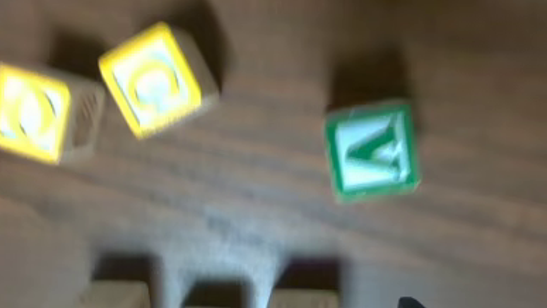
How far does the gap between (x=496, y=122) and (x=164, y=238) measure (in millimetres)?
149

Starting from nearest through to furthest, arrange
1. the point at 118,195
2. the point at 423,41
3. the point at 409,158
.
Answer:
the point at 409,158 < the point at 423,41 < the point at 118,195

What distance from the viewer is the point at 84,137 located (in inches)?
7.47

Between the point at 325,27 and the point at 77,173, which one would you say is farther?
the point at 77,173

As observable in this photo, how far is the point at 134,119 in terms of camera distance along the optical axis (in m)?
0.169

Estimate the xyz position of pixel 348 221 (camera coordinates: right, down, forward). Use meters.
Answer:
(0.032, 0.029, 0.195)

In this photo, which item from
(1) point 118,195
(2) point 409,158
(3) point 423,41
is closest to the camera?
(2) point 409,158

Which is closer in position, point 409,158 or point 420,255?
point 409,158

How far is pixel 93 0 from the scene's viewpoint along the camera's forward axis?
0.639 ft

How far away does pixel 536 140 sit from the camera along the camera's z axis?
183mm

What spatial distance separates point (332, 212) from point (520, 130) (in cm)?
8.2

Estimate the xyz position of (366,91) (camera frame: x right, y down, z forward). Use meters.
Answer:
(0.038, -0.025, 0.187)

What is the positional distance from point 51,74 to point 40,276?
98 millimetres

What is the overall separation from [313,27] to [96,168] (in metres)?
0.112

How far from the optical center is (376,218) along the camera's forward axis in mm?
194

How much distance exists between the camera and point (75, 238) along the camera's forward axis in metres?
0.211

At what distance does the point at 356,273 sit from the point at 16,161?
0.532 feet

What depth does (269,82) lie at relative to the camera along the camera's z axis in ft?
0.627

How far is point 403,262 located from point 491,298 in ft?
0.133

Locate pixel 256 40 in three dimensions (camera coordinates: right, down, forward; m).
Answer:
(-0.007, -0.046, 0.189)

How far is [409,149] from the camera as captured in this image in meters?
0.159

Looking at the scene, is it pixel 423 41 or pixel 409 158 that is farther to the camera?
pixel 423 41

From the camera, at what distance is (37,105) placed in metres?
0.172
